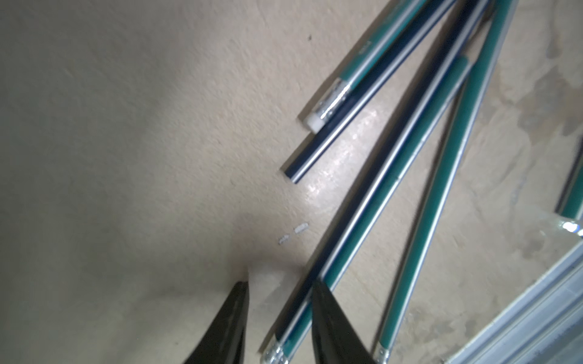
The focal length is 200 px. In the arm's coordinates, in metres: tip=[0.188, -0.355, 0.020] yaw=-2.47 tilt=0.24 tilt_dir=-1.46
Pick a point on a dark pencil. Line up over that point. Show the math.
Dark pencil: pixel (359, 207)
Where the gripper would land: (284, 288)
Gap right in the image ≈ 0.033 m
Gap up in the image ≈ 0.038 m
Image right, in the arm's axes = (cos(yaw), sin(yaw)) = (cos(-2.47), sin(-2.47)) = (-0.783, -0.622)
Image up, in the arm's axes = (-sin(yaw), cos(yaw)) = (0.622, -0.783)
Move = gap right × image right + gap up × image up = 0.033 × (-0.783, -0.622) + 0.038 × (0.622, -0.783) = (-0.002, -0.050) m
New position = tip + move = (0.188, -0.355) + (-0.002, -0.050) = (0.186, -0.405) m
Length of the move = √((-0.002)² + (-0.050)²) = 0.050 m
Already lined up (within 0.02 m)? 0.050 ≥ 0.02, so no
